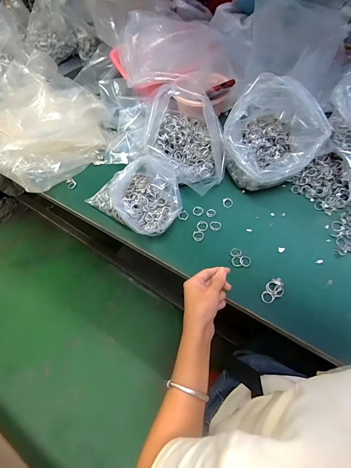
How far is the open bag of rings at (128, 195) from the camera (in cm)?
55.4
